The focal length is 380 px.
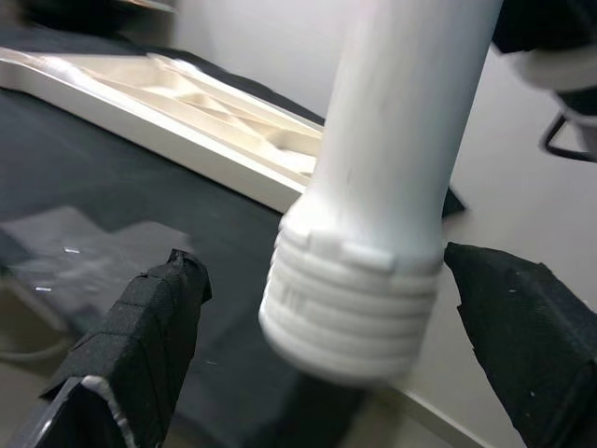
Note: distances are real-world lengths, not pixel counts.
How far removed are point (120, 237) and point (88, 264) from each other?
4.0 centimetres

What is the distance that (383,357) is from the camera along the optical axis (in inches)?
3.93

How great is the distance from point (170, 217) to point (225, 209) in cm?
6.4

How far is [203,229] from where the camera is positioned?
14.19 inches

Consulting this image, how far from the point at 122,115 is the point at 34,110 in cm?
10.8

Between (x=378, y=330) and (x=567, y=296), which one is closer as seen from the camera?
(x=567, y=296)

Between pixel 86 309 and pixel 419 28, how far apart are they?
0.253 metres

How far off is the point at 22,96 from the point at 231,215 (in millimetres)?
343

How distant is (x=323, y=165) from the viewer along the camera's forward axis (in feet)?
0.349

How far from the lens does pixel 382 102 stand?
0.313 ft

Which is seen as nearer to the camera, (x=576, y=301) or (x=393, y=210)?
(x=576, y=301)

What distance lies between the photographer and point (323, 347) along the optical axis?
0.324 ft

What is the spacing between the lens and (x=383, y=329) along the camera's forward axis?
0.321ft

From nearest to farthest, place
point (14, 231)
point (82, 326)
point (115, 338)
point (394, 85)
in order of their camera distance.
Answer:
point (115, 338) < point (394, 85) < point (82, 326) < point (14, 231)

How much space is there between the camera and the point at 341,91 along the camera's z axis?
0.102 m

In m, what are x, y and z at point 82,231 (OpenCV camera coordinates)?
(-0.185, 0.006, 0.306)

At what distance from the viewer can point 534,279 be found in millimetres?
75

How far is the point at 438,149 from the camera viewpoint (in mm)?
99

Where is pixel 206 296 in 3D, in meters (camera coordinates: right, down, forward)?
(-0.027, 0.019, 0.099)

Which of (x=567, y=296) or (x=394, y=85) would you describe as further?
(x=394, y=85)

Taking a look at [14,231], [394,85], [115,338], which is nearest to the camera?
[115,338]

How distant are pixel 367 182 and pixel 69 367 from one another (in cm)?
7.4

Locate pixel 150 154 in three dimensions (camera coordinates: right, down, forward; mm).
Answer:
(-195, -85, 463)
